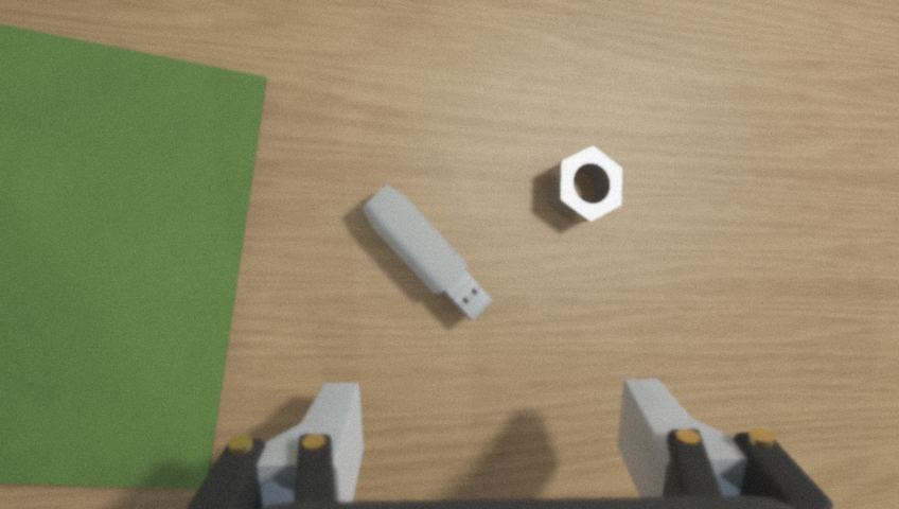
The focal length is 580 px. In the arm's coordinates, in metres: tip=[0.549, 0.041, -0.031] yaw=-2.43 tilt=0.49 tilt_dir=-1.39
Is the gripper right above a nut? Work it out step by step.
Nut: pixel (600, 179)
Where the gripper would land: (468, 402)
Error right in the image ≈ 0.042 m
Error up in the image ≈ 0.065 m
Image right, in the arm's axes = (cos(yaw), sin(yaw)) = (cos(-2.43), sin(-2.43)) = (-0.757, -0.653)
Image up, in the arm's axes = (-sin(yaw), cos(yaw)) = (0.653, -0.757)
Move = error right · image right + error up · image up = 0.042 · (-0.757, -0.653) + 0.065 · (0.653, -0.757) = (0.011, -0.077) m
New position = tip + move = (0.549, 0.041) + (0.011, -0.077) = (0.560, -0.036) m
Distance to move = √(0.011² + (-0.077)²) = 0.078 m
Lined up (within 0.02 m)? 0.078 ≥ 0.02, so no
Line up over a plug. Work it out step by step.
Plug: pixel (425, 250)
Where the gripper would land: (468, 402)
Error right in the image ≈ -0.015 m
Error up in the image ≈ 0.043 m
Image right, in the arm's axes = (cos(yaw), sin(yaw)) = (cos(-2.43), sin(-2.43)) = (-0.757, -0.653)
Image up, in the arm's axes = (-sin(yaw), cos(yaw)) = (0.653, -0.757)
Move = error right · image right + error up · image up = -0.015 · (-0.757, -0.653) + 0.043 · (0.653, -0.757) = (0.039, -0.023) m
New position = tip + move = (0.549, 0.041) + (0.039, -0.023) = (0.588, 0.018) m
Distance to move = √(0.039² + (-0.023)²) = 0.045 m
Lined up to begin with (within 0.02 m)? 0.045 ≥ 0.02, so no
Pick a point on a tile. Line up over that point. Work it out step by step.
Tile: pixel (117, 258)
Where the gripper would land: (468, 402)
Error right in the image ≈ -0.090 m
Error up in the image ≈ 0.041 m
Image right, in the arm's axes = (cos(yaw), sin(yaw)) = (cos(-2.43), sin(-2.43)) = (-0.757, -0.653)
Image up, in the arm's axes = (-sin(yaw), cos(yaw)) = (0.653, -0.757)
Move = error right · image right + error up · image up = -0.090 · (-0.757, -0.653) + 0.041 · (0.653, -0.757) = (0.095, 0.028) m
New position = tip + move = (0.549, 0.041) + (0.095, 0.028) = (0.644, 0.069) m
Distance to move = √(0.095² + 0.028²) = 0.099 m
Lined up to begin with (within 0.02 m)? 0.099 ≥ 0.02, so no
